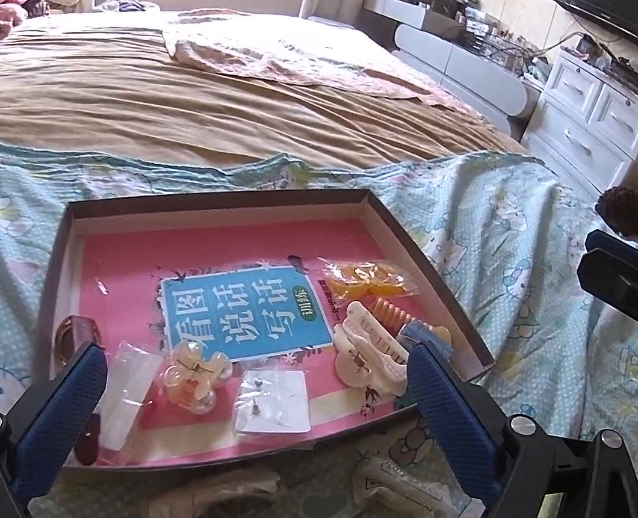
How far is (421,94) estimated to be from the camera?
0.90 metres

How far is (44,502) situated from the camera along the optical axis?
0.13 m

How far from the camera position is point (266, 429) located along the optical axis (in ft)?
0.59

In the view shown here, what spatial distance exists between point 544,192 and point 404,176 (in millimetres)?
319

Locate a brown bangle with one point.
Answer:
[75, 335]

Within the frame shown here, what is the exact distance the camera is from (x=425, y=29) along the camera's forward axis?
6.086 feet

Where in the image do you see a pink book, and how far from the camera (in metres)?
[244, 313], 0.272 metres

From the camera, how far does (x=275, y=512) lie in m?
0.18

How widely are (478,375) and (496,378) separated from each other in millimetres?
65

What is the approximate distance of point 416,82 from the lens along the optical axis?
978 millimetres

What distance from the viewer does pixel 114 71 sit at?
0.60 meters

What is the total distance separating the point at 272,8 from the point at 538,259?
8.758 ft

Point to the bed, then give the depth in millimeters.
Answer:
(195, 103), 542 millimeters

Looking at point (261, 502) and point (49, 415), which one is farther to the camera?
point (261, 502)

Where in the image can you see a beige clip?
(213, 503)

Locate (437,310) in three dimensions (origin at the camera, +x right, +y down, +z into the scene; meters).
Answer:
(0.104, 0.044, 0.309)

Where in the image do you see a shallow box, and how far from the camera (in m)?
[345,239], 0.374 m

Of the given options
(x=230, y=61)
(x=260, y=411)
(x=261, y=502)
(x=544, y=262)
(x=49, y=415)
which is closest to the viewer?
(x=49, y=415)

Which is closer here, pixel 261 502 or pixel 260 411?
pixel 261 502

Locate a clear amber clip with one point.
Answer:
[195, 380]

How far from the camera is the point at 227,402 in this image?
21.9cm

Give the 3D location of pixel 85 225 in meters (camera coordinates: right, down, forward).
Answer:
(-0.203, -0.029, 0.277)

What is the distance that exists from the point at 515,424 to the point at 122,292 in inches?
10.61
